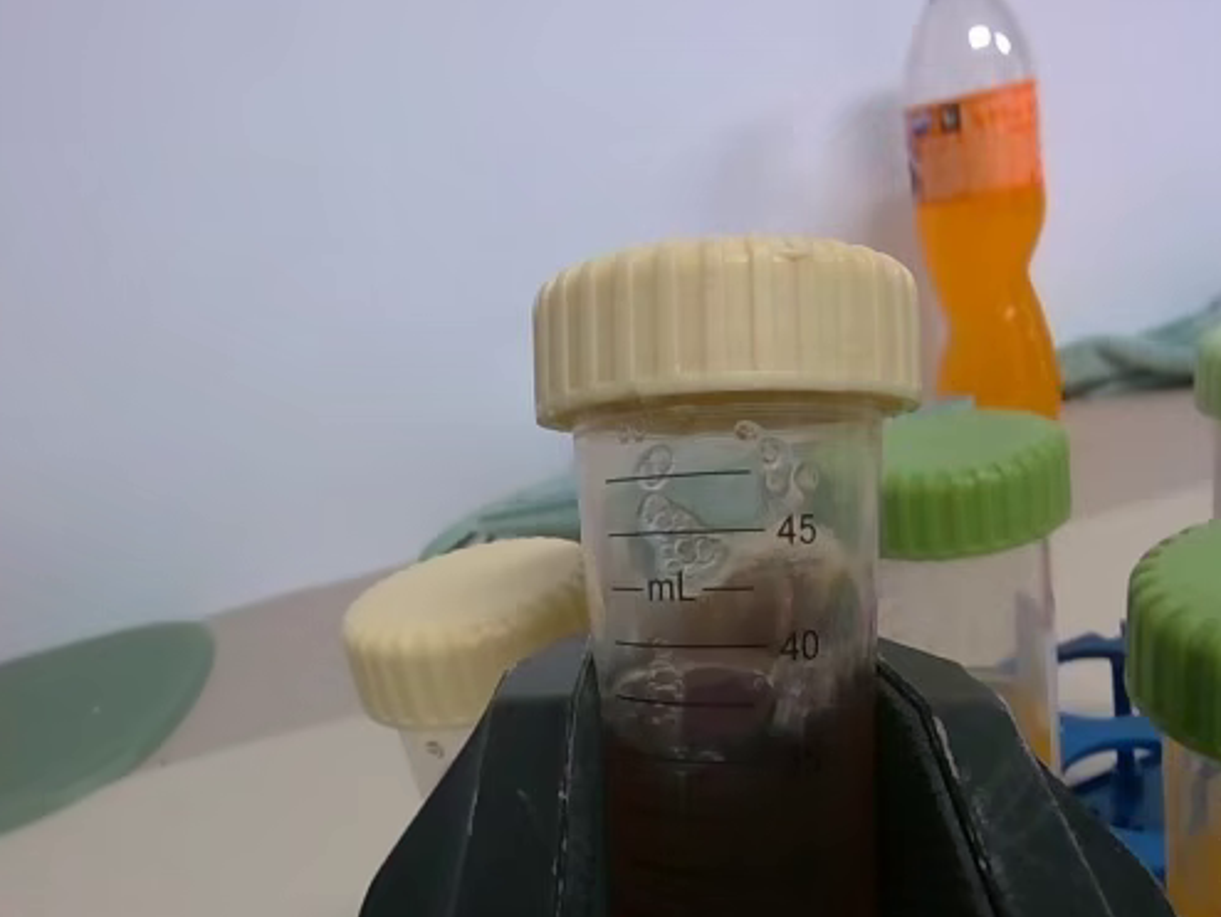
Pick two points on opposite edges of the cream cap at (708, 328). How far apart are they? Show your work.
Actual size: about 3.2 cm
Edges: (533, 337), (916, 319)
Size in pixels = sqrt((916 - 533)^2 + (337 - 319)^2) = 383 px
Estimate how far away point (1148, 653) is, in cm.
9.3
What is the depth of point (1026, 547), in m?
0.14
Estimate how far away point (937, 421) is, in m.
0.16
